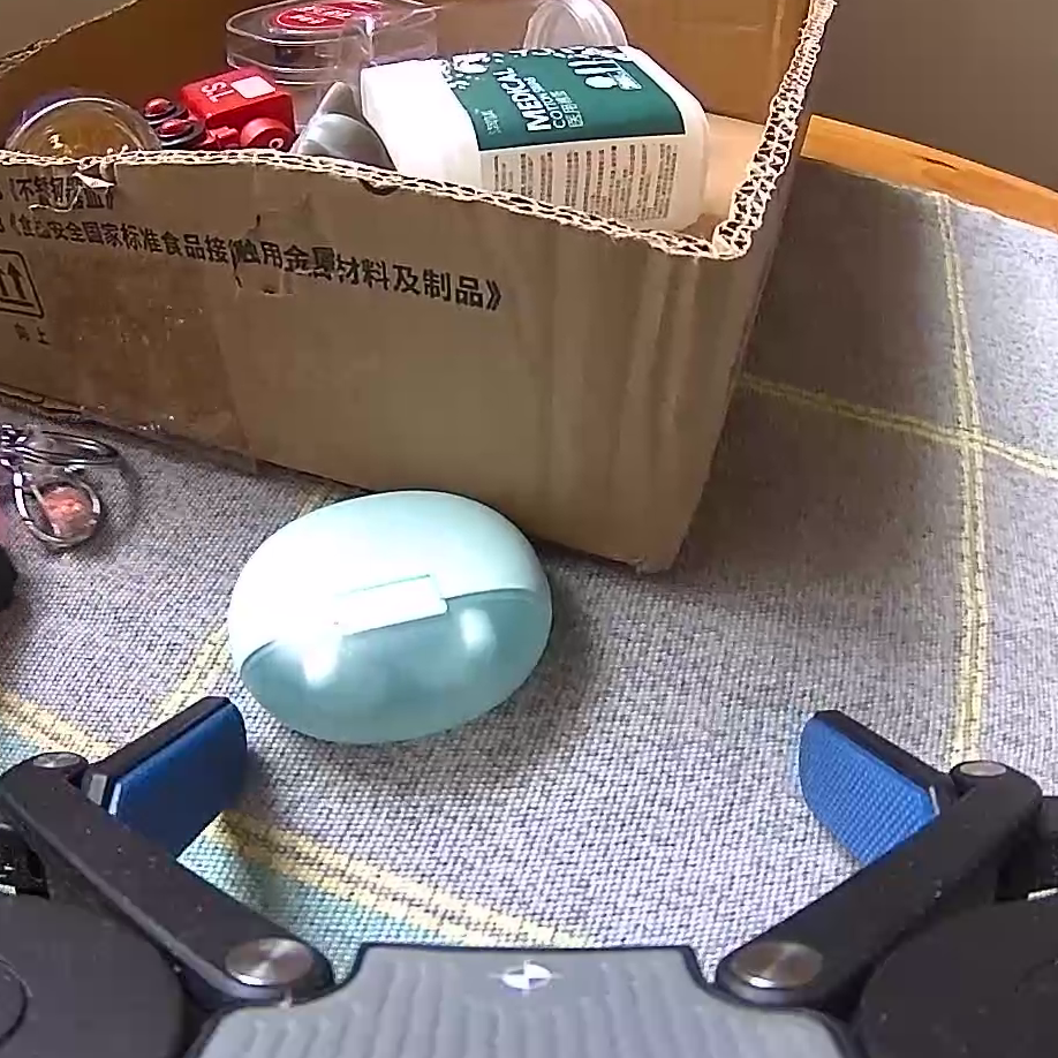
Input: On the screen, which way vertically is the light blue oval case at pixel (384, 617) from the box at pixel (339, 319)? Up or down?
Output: down
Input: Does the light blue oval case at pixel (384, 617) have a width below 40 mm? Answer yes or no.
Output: No
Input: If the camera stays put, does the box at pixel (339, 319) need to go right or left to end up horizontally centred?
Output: right
